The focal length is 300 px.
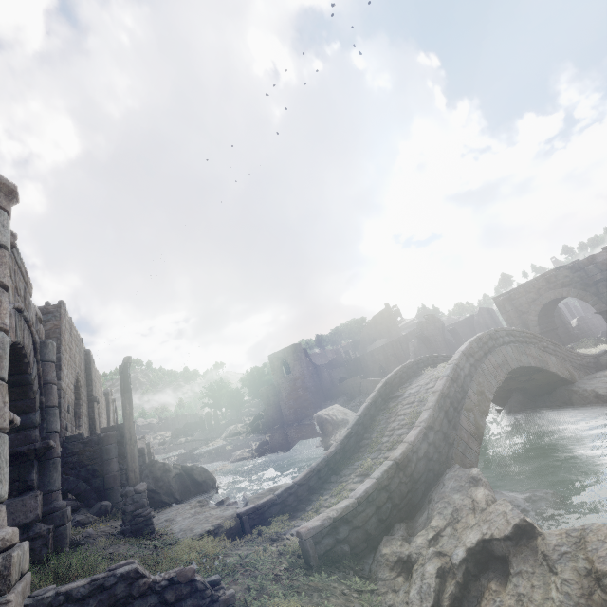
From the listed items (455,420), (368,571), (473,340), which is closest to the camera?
(368,571)

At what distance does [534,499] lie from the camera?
7.37 metres

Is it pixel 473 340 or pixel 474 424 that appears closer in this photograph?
pixel 474 424

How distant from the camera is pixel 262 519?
8766 millimetres

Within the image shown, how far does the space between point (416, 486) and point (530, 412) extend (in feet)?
34.2

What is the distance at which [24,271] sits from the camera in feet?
22.6

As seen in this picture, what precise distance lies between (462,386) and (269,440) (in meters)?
39.0

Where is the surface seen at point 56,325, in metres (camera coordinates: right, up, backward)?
(-10.22, -0.92, -12.55)

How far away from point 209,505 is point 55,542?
759 cm

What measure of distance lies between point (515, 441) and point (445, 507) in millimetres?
10970

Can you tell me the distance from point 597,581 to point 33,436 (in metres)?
10.1

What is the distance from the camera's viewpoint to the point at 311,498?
9.45m

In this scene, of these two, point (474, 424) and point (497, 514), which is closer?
point (497, 514)

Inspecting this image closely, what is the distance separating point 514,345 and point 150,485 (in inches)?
707

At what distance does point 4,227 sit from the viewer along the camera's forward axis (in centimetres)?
440

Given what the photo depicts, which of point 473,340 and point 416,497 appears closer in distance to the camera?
point 416,497

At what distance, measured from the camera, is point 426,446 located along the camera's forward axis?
800 centimetres

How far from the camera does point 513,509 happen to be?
4672 mm

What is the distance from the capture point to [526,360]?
1228 centimetres

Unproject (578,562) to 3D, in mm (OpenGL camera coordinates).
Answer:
(3290, -3108, -3637)

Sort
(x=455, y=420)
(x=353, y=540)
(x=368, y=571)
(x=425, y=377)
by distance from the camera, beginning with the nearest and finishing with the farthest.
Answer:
(x=368, y=571) < (x=353, y=540) < (x=455, y=420) < (x=425, y=377)

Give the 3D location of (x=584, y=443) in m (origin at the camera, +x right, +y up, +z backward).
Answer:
(11.23, -5.59, -12.12)

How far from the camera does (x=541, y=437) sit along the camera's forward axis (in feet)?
43.7
